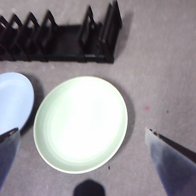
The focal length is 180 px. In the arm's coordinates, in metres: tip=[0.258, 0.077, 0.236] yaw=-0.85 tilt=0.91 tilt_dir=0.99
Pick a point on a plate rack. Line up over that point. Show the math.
Plate rack: pixel (47, 36)
Spot straight below the gripper: (127, 170)
Gap right in the picture ≈ -0.180 m
Gap up in the picture ≈ 0.348 m
Picture right, in the arm's axes = (cos(yaw), sin(yaw)) = (cos(-0.85), sin(-0.85)) = (0.660, -0.751)
Picture up, in the arm's axes = (-sin(yaw), cos(yaw)) = (0.751, 0.660)
Move = gap right * picture right + gap up * picture up = -0.180 * (0.660, -0.751) + 0.348 * (0.751, 0.660) = (0.143, 0.365) m
New position = tip + move = (0.258, 0.077) + (0.143, 0.365) = (0.401, 0.442) m
Length of the move = sqrt(0.143^2 + 0.365^2) = 0.392 m
Lined up before moving (within 0.02 m)? 0.392 >= 0.02, so no
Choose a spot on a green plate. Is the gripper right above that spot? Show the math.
Green plate: pixel (80, 123)
Spot straight below the gripper: (127, 170)
Gap right in the picture ≈ -0.088 m
Gap up in the picture ≈ 0.096 m
Picture right, in the arm's axes = (cos(yaw), sin(yaw)) = (cos(-0.85), sin(-0.85)) = (0.660, -0.751)
Picture up, in the arm's axes = (-sin(yaw), cos(yaw)) = (0.751, 0.660)
Move = gap right * picture right + gap up * picture up = -0.088 * (0.660, -0.751) + 0.096 * (0.751, 0.660) = (0.014, 0.129) m
New position = tip + move = (0.258, 0.077) + (0.014, 0.129) = (0.272, 0.206) m
Length of the move = sqrt(0.014^2 + 0.129^2) = 0.130 m
Lined up (within 0.02 m)? 0.130 >= 0.02, so no
